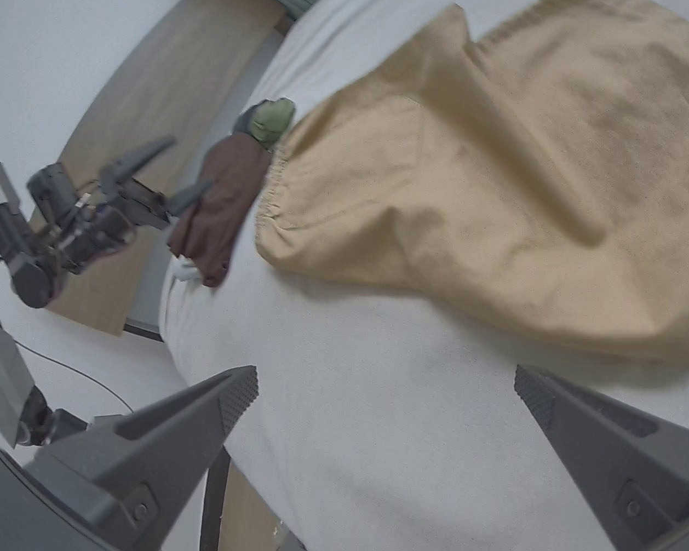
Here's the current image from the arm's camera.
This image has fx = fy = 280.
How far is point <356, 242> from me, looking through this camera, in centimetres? 19.3 centimetres
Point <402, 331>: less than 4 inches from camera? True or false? False
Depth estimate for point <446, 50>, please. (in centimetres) 15.9 centimetres
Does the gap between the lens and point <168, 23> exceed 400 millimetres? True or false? True
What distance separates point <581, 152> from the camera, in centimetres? 11.5 centimetres
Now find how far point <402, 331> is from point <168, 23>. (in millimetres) 1323 millimetres
